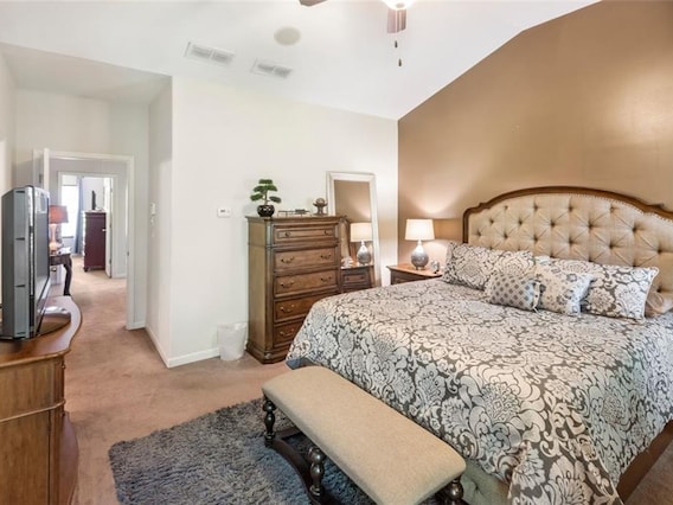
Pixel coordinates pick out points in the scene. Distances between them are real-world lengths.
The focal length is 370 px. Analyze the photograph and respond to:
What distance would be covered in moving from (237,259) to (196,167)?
954 mm

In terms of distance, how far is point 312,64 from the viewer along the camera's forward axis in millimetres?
3567

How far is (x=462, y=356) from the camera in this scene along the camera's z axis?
1.74m

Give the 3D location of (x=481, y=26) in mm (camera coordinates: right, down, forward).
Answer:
(1316, -2044, 3382)

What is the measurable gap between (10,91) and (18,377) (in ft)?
10.0

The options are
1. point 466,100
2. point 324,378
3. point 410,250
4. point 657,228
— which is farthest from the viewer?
point 410,250

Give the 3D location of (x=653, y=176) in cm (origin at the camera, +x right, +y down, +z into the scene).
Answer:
(234, -56, 274)

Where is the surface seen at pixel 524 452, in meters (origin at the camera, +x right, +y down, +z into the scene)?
(0.69, 0.74, 1.37)

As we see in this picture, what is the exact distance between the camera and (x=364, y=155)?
4669 mm

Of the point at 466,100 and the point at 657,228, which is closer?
the point at 657,228

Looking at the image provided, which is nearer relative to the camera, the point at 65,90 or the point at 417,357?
the point at 417,357

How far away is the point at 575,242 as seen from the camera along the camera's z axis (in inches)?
122

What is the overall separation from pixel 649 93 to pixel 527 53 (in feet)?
3.66

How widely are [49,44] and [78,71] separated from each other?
1.52 feet

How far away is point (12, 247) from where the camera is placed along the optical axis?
1658mm

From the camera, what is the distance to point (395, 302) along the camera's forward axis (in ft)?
8.72

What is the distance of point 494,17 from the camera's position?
327 cm

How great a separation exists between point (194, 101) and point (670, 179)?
3.85 metres

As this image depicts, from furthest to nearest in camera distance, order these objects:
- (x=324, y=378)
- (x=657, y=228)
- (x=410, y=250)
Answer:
(x=410, y=250) → (x=657, y=228) → (x=324, y=378)

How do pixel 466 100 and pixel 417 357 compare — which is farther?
pixel 466 100

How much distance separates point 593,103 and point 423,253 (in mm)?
2078

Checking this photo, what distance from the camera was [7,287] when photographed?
1.66m

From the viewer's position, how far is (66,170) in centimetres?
636
